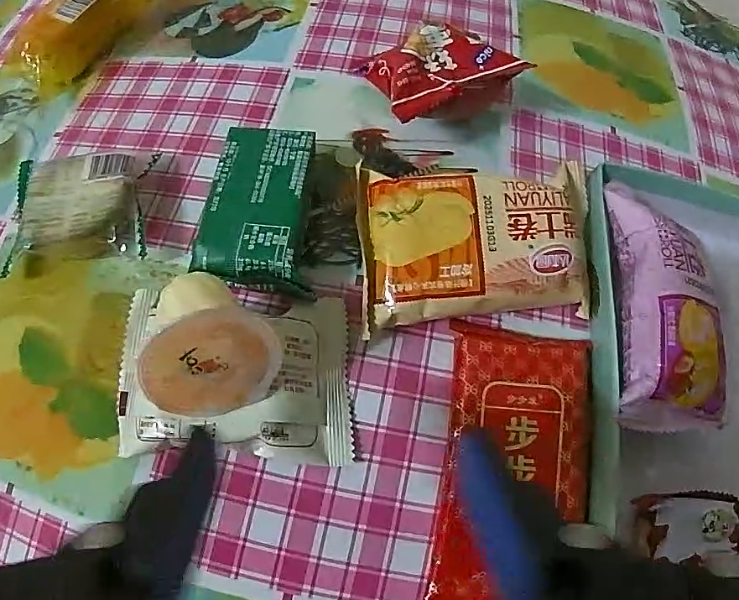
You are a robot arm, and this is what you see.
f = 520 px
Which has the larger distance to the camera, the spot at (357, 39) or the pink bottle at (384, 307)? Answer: Pink bottle not found
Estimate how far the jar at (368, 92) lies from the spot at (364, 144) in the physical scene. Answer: Jar not visible
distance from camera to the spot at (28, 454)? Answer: 17.0 cm
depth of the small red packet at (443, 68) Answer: 21.7 cm
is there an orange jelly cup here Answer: Yes
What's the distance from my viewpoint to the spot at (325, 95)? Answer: 25.5 cm
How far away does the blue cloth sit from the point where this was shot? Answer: Can't see any blue cloth
